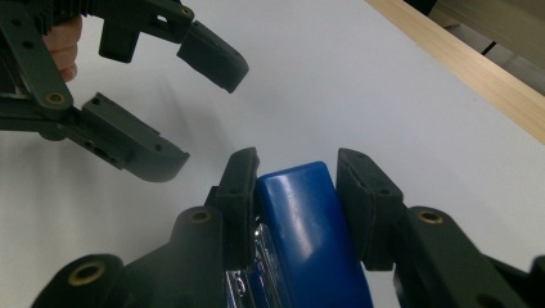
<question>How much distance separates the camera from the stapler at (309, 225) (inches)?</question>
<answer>3.0 in</answer>
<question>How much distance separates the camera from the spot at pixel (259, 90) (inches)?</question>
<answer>9.7 in</answer>
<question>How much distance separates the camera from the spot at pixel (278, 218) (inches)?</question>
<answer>3.0 in</answer>
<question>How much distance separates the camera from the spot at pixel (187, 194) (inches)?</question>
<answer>7.0 in</answer>
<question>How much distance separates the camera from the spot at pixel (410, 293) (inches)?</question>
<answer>2.5 in</answer>
